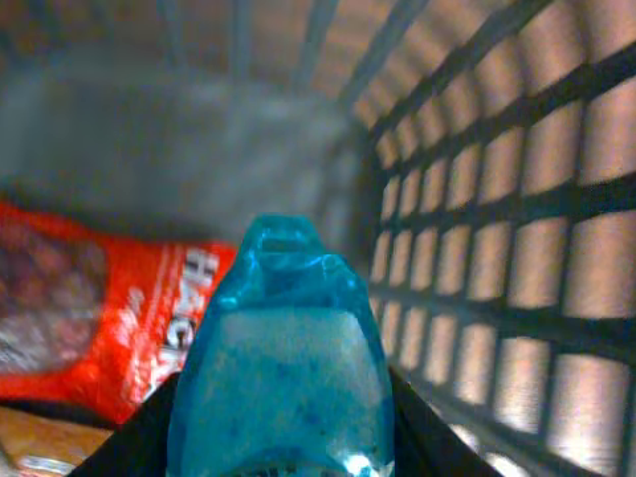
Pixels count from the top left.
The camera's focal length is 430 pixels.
The scene depth at the red snack packet located at (33, 305) is 206 millimeters.
The distance from the camera to the blue pouch located at (281, 346) comes out to 73 millimeters.
A string stretched from the blue pouch located at (281, 346) to the red snack packet located at (33, 305) would measure 192 millimeters.
In this image, the depth of the surface at (76, 379) is roughly 216 millimeters.
From the camera's viewpoint, the closer of the surface at (484, 292) and the surface at (406, 333) is the surface at (484, 292).
As the crow flies, the surface at (76, 379) to the surface at (200, 123) is 159 millimeters.
Taking depth into account, the surface at (612, 308) and the surface at (484, 292) are 50 millimeters apart.
